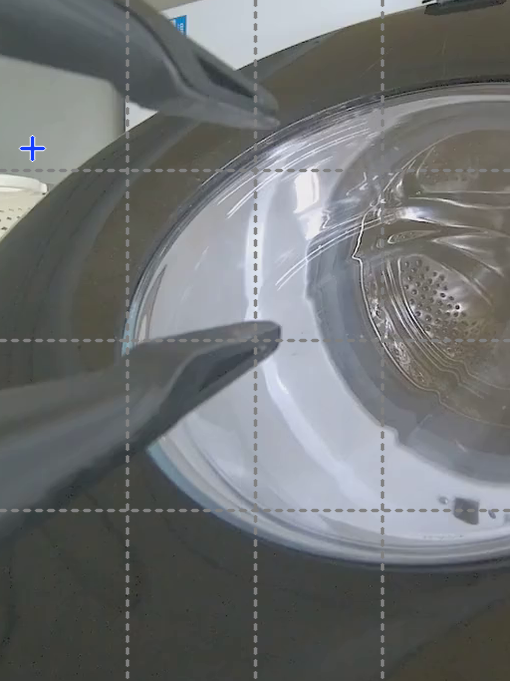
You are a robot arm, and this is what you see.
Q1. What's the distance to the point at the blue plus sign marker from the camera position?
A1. About 0.553 m

